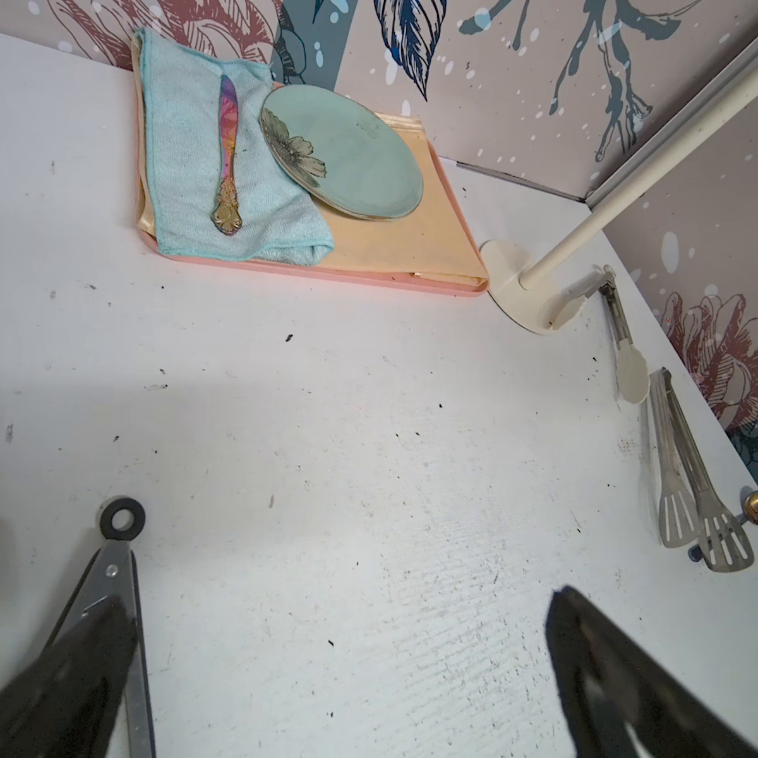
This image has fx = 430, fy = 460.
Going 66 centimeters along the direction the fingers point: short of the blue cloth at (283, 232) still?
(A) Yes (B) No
B
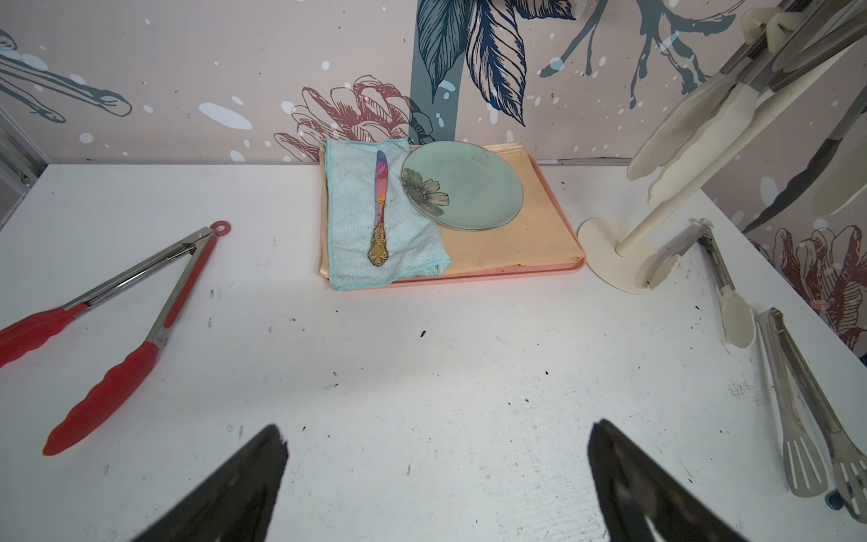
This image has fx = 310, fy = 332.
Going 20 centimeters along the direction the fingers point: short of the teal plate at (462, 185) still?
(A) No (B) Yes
B
